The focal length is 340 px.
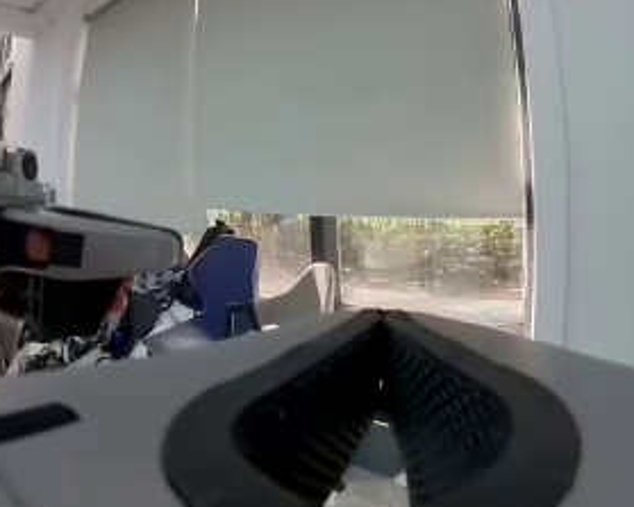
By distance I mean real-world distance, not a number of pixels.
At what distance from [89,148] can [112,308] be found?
10.329ft

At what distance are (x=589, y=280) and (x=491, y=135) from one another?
584mm

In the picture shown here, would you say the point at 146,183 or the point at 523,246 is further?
the point at 146,183

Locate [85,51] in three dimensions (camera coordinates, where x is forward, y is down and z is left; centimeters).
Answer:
(257.1, -165.0, 222.1)

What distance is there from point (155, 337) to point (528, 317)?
5.396 ft

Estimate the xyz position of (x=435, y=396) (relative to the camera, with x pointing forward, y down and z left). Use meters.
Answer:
(0.089, 0.039, -0.030)

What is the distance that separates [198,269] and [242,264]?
0.963 feet

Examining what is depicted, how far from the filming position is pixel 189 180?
196.1 centimetres

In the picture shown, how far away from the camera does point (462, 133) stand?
42.94 inches

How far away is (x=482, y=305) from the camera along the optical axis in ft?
5.264

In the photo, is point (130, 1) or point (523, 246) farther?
point (130, 1)

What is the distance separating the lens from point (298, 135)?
146.8cm

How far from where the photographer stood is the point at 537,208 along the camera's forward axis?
2.834 feet

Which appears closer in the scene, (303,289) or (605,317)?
(605,317)

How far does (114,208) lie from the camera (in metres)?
2.557

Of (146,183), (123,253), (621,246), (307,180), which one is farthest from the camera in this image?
(146,183)

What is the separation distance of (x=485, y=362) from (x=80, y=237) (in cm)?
20.3

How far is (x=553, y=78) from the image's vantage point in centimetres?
72.9

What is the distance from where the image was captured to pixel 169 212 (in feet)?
7.020

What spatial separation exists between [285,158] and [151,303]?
1155 mm

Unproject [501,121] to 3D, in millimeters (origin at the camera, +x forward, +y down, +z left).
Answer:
(1008, -435, -635)

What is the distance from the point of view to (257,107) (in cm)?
156.4

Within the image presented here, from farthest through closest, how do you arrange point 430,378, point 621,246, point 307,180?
point 307,180
point 621,246
point 430,378
